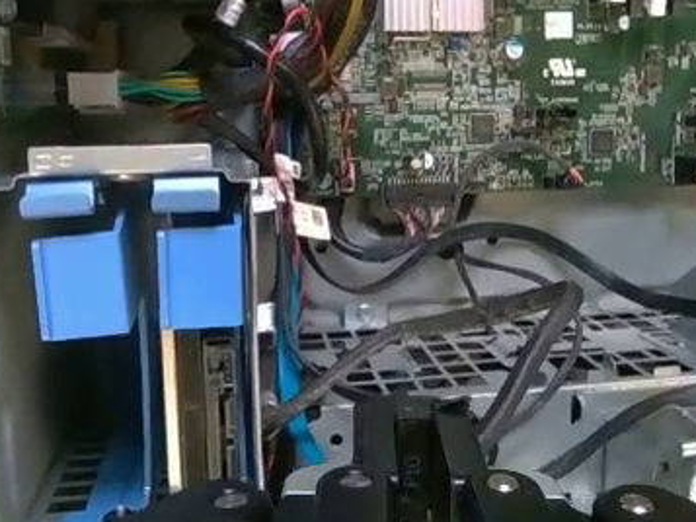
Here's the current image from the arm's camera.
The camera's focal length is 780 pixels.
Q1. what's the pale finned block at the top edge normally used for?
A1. drawing heat away from a chip

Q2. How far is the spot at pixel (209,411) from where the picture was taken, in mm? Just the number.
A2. 210

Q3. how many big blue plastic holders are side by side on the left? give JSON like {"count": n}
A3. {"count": 2}

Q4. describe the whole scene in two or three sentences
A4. This is the inside of an opened computer, with a green circuit board at the upper right and blue plastic holders on the left. Bundles of cables run down the middle and across a perforated metal panel on the right. The black gripper is in view at the bottom edge.

